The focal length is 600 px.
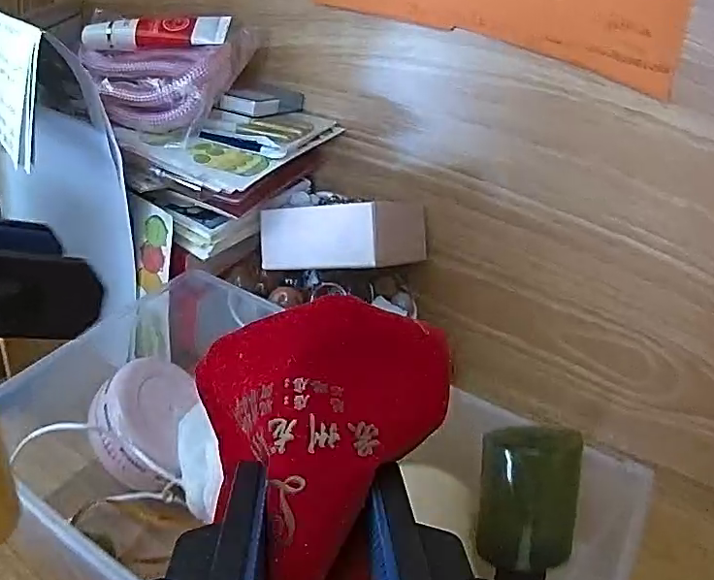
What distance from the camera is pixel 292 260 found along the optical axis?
0.324 meters

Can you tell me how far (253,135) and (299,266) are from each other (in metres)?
0.076

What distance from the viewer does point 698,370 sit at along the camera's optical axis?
308 mm

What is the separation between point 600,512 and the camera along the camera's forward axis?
244 mm

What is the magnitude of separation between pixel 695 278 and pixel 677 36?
0.129m

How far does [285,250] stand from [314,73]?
118 millimetres

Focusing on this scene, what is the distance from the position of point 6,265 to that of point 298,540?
3.06 inches

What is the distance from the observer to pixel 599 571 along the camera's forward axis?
0.719 feet

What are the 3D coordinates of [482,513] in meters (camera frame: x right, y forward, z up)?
(0.052, 0.225, -0.089)

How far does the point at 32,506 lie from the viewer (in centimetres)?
17.8

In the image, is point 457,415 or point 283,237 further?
point 283,237

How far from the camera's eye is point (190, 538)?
0.303 feet

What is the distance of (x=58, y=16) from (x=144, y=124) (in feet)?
0.608

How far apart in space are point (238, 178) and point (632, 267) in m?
0.216

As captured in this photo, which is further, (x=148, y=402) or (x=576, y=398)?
(x=576, y=398)

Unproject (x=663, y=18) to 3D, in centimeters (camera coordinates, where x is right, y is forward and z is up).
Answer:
(15.3, 24.7, 13.6)

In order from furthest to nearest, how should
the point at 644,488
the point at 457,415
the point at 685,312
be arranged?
1. the point at 685,312
2. the point at 457,415
3. the point at 644,488

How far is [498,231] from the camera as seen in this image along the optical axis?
1.117ft

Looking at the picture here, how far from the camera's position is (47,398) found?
242 mm

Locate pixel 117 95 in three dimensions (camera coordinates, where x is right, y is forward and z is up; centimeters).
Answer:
(-13.0, 30.1, 11.0)

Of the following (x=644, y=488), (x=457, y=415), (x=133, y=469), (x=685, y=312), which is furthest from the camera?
(x=685, y=312)

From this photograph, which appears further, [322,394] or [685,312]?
[685,312]

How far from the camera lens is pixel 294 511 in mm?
96
